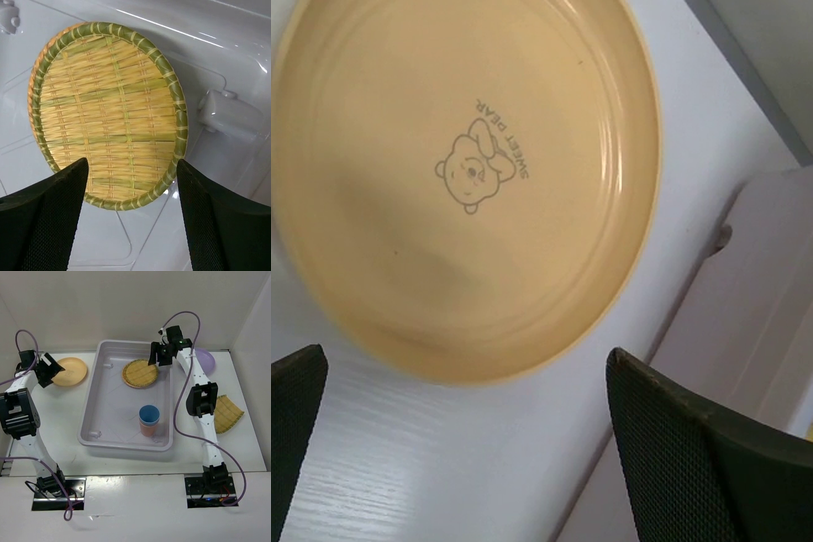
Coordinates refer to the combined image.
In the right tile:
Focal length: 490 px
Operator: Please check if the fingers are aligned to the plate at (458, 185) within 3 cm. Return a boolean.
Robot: true
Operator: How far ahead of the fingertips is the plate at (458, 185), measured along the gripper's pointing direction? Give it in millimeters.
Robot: 102
